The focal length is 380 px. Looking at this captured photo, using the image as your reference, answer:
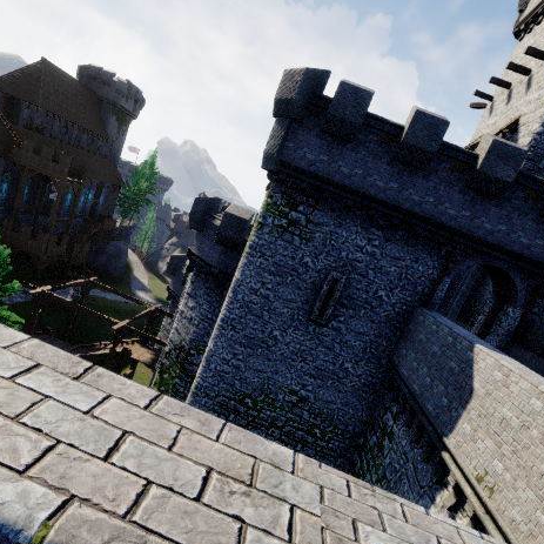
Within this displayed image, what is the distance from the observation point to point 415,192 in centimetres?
1541

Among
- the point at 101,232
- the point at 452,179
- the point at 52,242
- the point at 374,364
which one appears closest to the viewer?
the point at 452,179

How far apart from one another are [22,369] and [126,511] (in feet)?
2.94

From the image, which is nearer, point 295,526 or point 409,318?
point 295,526

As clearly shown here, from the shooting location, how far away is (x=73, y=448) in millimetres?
1333

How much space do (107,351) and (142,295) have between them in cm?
3155

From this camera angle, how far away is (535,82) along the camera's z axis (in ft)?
72.6

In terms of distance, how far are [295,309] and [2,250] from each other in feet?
61.5

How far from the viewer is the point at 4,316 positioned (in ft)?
73.3

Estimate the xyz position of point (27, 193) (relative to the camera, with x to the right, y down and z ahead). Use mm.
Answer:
(-27638, -8775, 42108)

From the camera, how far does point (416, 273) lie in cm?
1619

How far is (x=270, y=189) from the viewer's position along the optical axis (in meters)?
16.5

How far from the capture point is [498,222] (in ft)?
50.1

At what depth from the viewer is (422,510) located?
6.01 feet

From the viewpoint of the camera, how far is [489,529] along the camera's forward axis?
719cm

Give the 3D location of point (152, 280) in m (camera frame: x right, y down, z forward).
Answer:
(-21.48, 1.63, 66.37)

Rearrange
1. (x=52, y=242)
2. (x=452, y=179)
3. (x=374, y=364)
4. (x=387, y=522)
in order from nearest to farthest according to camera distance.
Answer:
(x=387, y=522) → (x=452, y=179) → (x=374, y=364) → (x=52, y=242)

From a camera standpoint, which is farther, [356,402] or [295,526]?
[356,402]

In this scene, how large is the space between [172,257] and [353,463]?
2479cm

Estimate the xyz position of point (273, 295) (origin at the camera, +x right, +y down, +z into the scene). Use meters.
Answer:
(0.03, 1.10, 16.81)

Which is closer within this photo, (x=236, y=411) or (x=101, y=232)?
(x=236, y=411)

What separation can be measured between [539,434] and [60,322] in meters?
38.0

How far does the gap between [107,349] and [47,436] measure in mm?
29829
